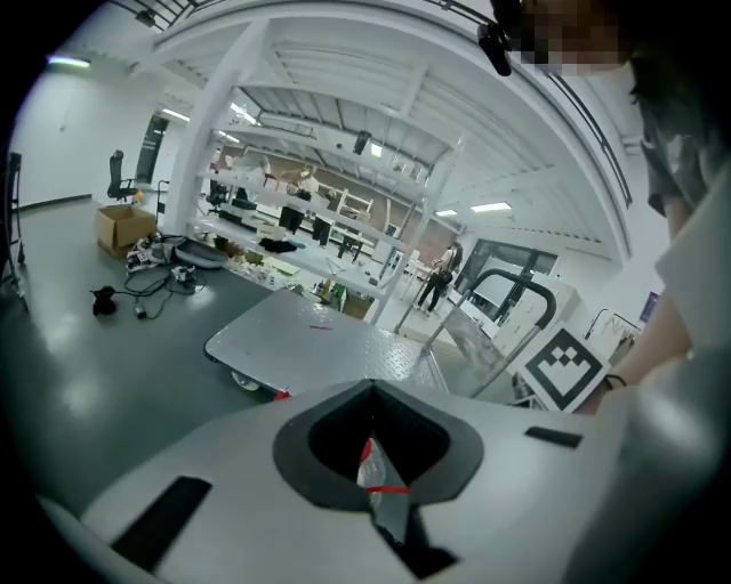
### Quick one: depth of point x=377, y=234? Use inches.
Its depth is about 46.4in.

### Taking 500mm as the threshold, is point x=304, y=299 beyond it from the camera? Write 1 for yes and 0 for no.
1

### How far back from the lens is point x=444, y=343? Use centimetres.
Maybe 228.5cm.

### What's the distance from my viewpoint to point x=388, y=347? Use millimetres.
The depth is 960mm.

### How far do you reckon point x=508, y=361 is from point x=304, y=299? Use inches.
Around 42.4in.

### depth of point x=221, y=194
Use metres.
Depth: 3.308m.

